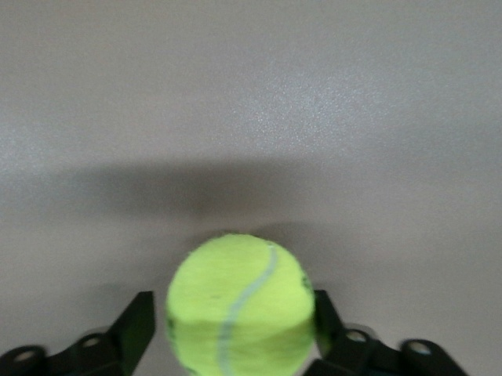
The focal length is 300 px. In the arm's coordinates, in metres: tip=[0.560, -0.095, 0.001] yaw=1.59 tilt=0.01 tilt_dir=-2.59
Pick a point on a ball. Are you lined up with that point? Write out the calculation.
Ball: at (239, 301)
Where the gripper would land: (232, 299)
Gap right in the image: about 0.006 m
Gap up in the image: about 0.022 m
Image right, in the arm's axes = (cos(yaw), sin(yaw)) = (cos(1.59), sin(1.59)) = (-0.019, 1.000)
Image up, in the arm's axes = (-sin(yaw), cos(yaw)) = (-1.000, -0.019)
Move = gap right * image right + gap up * image up = 0.006 * (-0.019, 1.000) + 0.022 * (-1.000, -0.019) = (-0.022, 0.006) m
Goal = tip + move = (0.560, -0.095) + (-0.022, 0.006) = (0.538, -0.089) m
Distance to move = sqrt((-0.022)^2 + 0.006^2) = 0.023 m
Lined up (within 0.02 m)? 0.023 >= 0.02, so no
